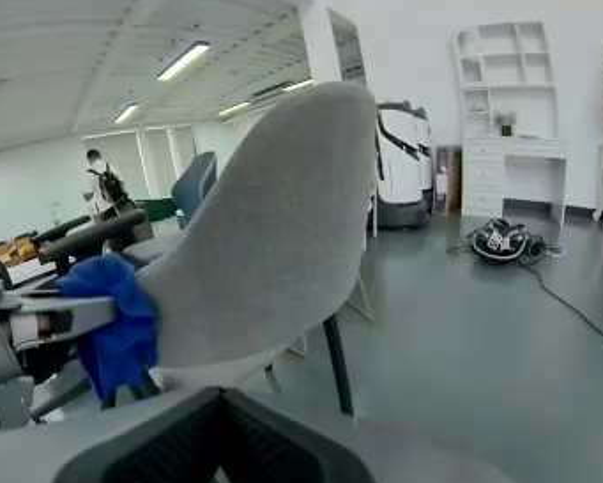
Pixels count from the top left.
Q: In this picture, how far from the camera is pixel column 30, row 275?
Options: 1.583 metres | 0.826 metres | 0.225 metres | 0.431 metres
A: 0.826 metres
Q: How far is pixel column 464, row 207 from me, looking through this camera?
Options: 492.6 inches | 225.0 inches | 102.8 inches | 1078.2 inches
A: 102.8 inches
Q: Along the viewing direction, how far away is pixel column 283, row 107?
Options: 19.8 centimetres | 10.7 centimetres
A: 19.8 centimetres
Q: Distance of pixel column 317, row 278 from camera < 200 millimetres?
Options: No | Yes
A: No
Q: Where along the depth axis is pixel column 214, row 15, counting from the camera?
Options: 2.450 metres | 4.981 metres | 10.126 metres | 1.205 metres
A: 2.450 metres
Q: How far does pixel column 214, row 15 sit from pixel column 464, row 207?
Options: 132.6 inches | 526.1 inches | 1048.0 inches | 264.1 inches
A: 132.6 inches
